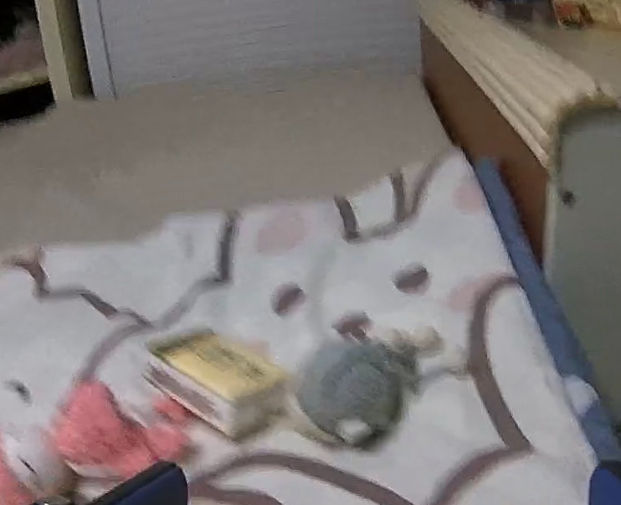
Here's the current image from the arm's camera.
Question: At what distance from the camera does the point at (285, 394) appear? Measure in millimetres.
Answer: roughly 346 mm

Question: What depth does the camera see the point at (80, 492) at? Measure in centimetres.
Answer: roughly 31.6 cm

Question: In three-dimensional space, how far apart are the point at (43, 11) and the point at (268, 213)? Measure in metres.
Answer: roughly 0.785 m

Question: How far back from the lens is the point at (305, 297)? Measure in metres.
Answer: roughly 0.417 m

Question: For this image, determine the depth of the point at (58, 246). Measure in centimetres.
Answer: roughly 57.5 cm

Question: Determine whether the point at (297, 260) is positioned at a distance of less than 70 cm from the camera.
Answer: yep

